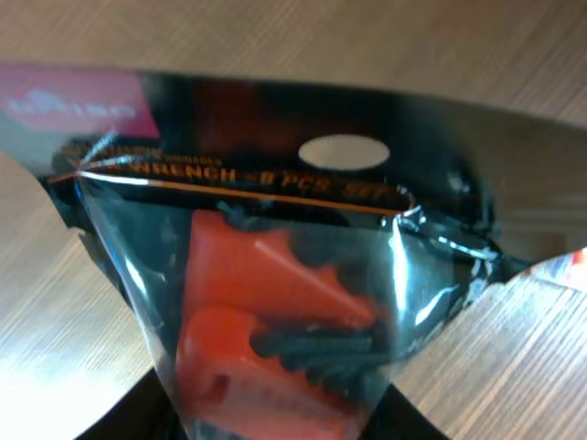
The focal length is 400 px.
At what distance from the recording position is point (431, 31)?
9.22 inches

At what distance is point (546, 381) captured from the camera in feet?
0.849

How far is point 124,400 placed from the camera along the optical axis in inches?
2.54

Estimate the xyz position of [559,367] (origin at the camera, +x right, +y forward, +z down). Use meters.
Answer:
(0.167, 0.260, 0.093)

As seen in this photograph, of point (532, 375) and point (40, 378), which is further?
point (532, 375)

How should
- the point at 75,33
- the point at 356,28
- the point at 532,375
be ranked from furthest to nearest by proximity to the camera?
the point at 532,375, the point at 356,28, the point at 75,33

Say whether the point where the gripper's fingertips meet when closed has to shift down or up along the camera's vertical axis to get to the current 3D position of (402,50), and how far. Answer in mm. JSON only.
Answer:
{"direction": "up", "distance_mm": 132}

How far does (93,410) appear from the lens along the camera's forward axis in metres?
0.213

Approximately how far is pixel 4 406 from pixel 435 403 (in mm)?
248

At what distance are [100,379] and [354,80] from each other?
220 mm

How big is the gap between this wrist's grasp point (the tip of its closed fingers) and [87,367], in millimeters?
165

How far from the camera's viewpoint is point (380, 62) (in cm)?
23.0

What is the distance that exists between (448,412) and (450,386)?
0.053 feet

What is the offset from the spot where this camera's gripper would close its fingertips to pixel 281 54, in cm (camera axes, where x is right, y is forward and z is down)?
(0.0, 12.6, -12.7)

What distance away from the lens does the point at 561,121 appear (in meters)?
0.251

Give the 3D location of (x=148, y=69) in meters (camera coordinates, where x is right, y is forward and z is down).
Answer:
(-0.078, 0.209, -0.082)

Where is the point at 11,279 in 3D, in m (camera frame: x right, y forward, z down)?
(-0.152, 0.202, 0.032)

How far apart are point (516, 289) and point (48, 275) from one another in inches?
10.77

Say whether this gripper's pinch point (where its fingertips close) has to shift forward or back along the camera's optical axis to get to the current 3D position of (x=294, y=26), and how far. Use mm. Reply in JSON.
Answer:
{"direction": "forward", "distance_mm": 126}

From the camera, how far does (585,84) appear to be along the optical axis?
0.253 metres

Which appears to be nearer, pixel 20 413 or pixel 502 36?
pixel 20 413

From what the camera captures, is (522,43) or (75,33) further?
(522,43)

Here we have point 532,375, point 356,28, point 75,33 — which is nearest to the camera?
point 75,33

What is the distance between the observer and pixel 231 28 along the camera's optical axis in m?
0.215

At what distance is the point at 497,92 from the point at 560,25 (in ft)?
0.188

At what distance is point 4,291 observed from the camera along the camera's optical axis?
202 mm

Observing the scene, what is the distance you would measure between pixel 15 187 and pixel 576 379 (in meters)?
0.353
